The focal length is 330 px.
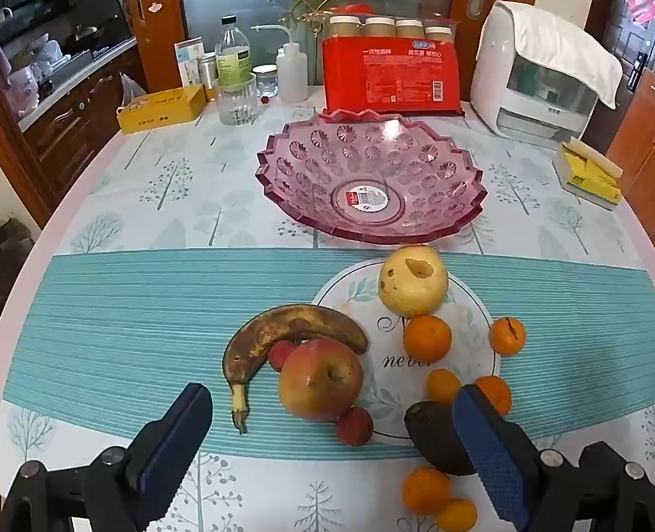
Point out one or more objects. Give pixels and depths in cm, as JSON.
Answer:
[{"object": "apple", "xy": [321, 379], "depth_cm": 22.8}, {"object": "empty bowl", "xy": [371, 179], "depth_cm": 46.2}, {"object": "banana", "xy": [277, 335], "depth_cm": 28.7}, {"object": "tabletop", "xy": [115, 284], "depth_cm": 34.7}]

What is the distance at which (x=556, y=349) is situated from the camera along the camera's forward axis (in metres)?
0.30

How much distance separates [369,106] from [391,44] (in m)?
0.13

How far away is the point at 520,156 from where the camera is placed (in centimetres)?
54.8

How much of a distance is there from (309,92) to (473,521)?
2.541ft

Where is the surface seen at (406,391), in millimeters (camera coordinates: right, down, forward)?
(72, 113, 281)

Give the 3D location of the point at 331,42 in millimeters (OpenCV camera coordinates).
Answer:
(7, -392, 484)

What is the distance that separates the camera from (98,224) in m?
0.41

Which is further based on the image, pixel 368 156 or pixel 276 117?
pixel 276 117

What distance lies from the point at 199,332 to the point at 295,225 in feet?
0.57

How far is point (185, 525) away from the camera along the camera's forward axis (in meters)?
0.20

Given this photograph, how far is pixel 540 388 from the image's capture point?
278 millimetres

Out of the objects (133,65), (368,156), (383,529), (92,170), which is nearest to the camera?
(383,529)

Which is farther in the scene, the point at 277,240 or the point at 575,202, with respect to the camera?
the point at 575,202

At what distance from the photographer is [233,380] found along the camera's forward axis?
0.27 meters

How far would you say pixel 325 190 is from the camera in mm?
441

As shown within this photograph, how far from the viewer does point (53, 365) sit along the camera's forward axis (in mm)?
277

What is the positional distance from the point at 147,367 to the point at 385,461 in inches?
9.63
